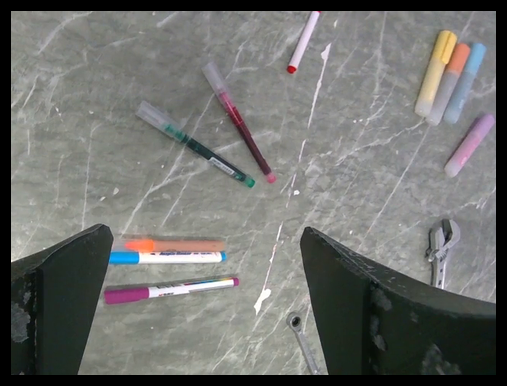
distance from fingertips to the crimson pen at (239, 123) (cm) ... 20.8
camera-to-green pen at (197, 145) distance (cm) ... 32.0
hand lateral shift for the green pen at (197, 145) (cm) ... left: 1.6
